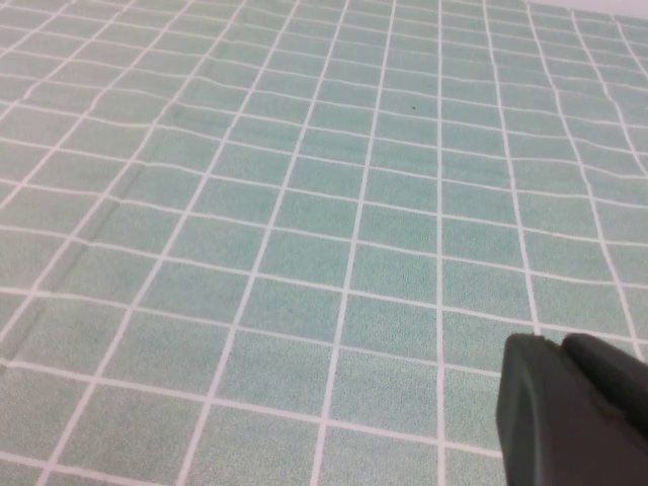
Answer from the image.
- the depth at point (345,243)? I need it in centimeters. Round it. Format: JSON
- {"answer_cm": 34}
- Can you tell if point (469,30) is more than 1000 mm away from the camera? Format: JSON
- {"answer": false}
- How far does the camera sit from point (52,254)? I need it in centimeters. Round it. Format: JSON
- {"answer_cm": 32}
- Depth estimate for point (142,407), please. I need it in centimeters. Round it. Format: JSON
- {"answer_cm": 25}
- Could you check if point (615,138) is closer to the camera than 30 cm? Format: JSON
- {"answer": false}
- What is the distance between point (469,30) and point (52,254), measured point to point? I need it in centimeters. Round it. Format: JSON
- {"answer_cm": 47}
